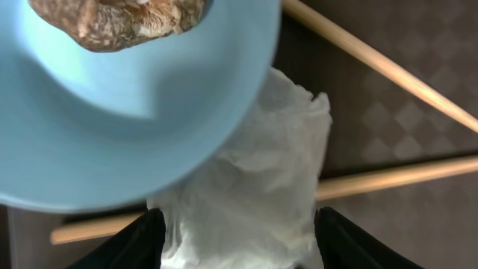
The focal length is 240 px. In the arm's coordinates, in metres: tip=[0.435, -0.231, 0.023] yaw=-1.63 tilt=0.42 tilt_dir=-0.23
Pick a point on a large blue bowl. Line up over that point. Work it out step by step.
Large blue bowl: pixel (116, 119)
Where the gripper would land: (237, 216)
Offset right in the picture ~ -0.054 m
Offset up in the picture ~ 0.040 m
Picture right, in the arm's axes = (cos(yaw), sin(yaw)) = (cos(-1.63), sin(-1.63)) = (-0.059, -0.998)
Picture up, in the arm's axes = (-sin(yaw), cos(yaw)) = (0.998, -0.059)
Move = offset right * picture right + offset up * picture up = -0.054 * (-0.059, -0.998) + 0.040 * (0.998, -0.059) = (0.043, 0.052) m
Goal = tip + move = (0.435, -0.231) + (0.043, 0.052) = (0.478, -0.179) m
Length of the move = sqrt(0.043**2 + 0.052**2) = 0.067 m
Lined up before moving (within 0.02 m)? 0.067 >= 0.02, so no
